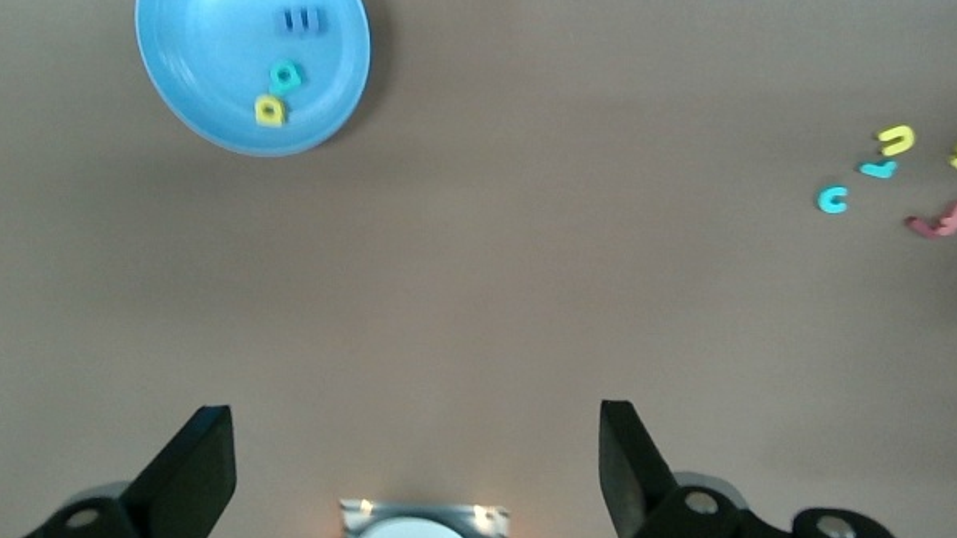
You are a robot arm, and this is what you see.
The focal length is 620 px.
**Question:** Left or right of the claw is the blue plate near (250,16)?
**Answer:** left

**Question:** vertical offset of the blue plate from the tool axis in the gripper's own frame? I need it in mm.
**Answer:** up: 168

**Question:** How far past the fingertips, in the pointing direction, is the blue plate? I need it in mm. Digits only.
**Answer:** 375

